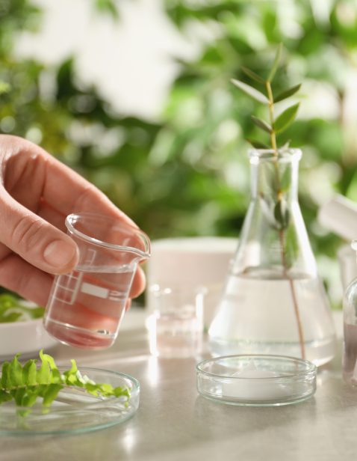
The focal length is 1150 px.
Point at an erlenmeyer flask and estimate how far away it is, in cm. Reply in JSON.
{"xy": [274, 273], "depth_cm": 60.0}
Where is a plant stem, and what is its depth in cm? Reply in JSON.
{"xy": [281, 230], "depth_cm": 60.3}
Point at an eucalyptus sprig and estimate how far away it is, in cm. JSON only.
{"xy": [278, 188], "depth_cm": 60.4}
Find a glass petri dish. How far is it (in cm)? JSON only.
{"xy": [256, 380], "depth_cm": 53.3}
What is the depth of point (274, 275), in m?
0.600
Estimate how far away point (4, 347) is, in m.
0.609
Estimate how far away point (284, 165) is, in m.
0.602
